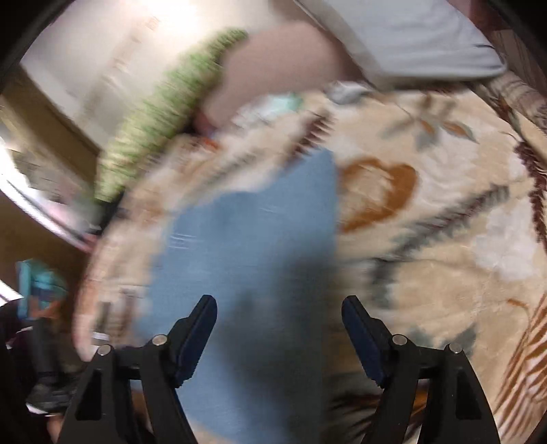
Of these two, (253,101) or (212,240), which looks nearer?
(212,240)

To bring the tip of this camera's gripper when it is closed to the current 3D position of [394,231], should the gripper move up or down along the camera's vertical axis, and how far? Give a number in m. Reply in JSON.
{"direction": "up", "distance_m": 0.046}

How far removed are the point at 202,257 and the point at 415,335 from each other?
24.7 centimetres

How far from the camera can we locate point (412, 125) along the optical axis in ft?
0.830

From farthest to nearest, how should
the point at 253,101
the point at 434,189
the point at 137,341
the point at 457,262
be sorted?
1. the point at 253,101
2. the point at 137,341
3. the point at 434,189
4. the point at 457,262

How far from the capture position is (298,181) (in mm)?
263

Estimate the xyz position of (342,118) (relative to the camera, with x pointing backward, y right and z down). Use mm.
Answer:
(-335, 121, -230)

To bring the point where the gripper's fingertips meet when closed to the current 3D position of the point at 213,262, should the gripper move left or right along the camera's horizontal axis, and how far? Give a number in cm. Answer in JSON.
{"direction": "left", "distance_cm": 7.7}

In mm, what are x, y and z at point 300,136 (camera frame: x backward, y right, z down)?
(-359, 42, -195)

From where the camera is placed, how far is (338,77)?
14.35 inches

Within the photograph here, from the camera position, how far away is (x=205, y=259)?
247 millimetres

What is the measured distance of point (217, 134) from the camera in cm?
53.5

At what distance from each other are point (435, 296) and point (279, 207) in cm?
20.1

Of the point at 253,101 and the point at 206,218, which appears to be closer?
the point at 206,218

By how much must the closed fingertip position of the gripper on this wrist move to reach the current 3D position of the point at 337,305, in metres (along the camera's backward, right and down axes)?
(-0.059, 0.056, 0.025)

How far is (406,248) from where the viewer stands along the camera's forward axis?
0.603 feet

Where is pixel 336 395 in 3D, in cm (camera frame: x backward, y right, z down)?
(-14.7, 5.3, 14.0)

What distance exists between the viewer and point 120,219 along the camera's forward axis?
1.979ft

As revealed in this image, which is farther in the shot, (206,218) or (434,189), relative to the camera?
(206,218)

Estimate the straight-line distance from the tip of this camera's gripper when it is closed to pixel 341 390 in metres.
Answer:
0.114

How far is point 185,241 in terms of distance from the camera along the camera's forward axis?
0.895ft

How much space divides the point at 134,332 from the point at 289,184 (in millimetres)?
383

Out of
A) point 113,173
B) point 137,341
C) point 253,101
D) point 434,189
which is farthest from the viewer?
point 113,173

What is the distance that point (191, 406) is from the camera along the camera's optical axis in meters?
0.155

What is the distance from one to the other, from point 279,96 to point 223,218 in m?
0.364

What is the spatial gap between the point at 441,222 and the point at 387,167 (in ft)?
0.364

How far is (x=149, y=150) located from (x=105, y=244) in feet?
1.335
